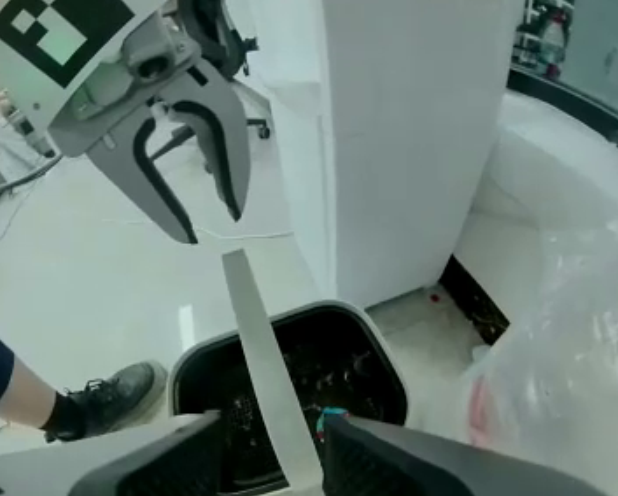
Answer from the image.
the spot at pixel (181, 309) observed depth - 62.2 cm
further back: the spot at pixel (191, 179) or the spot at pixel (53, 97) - The spot at pixel (191, 179)
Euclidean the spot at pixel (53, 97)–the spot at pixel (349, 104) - 26.5 cm
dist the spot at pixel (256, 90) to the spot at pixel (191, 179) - 113.5 cm
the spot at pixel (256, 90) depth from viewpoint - 181.5 cm
